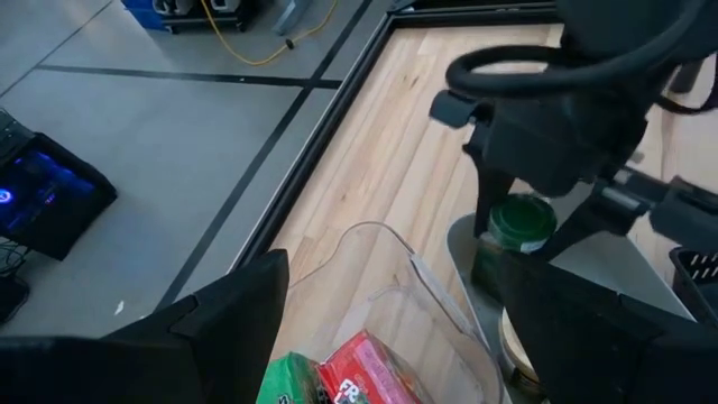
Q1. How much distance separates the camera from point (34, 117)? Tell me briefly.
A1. Maybe 2.98 m.

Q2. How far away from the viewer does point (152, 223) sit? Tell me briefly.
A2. Depth: 1.85 m.

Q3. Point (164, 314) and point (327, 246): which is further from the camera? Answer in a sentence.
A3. Point (327, 246) is the more distant one.

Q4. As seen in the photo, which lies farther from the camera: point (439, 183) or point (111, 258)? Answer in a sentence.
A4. Point (111, 258) is further away.

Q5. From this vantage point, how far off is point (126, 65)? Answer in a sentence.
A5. The camera is 3.02 m from point (126, 65).

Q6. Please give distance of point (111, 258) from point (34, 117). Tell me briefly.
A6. Close to 2.13 m.

